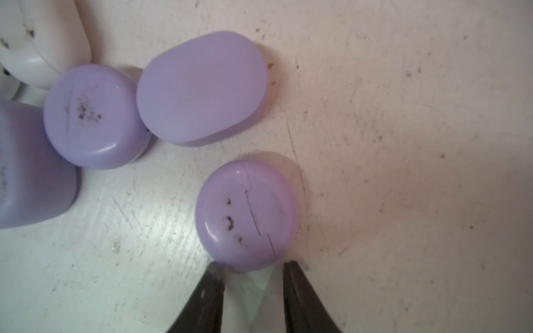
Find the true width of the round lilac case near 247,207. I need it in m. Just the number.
0.048
